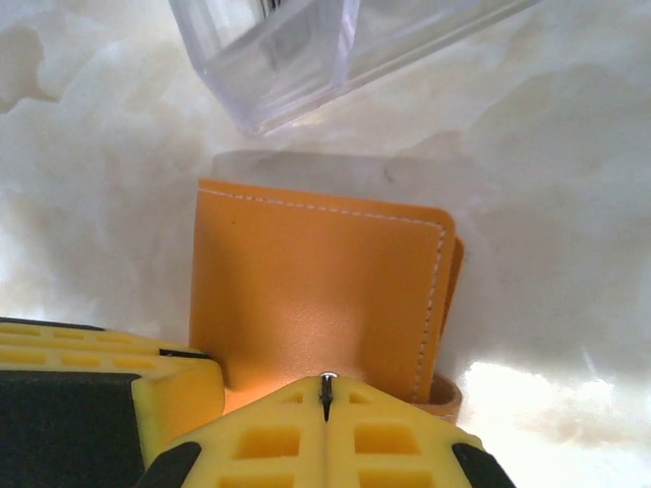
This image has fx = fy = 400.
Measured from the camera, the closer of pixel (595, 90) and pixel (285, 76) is pixel (595, 90).
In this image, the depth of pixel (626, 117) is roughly 4 inches.
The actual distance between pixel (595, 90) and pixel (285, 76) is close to 3 inches.
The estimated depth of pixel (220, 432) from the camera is 3 inches.
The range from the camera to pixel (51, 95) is 6 inches.
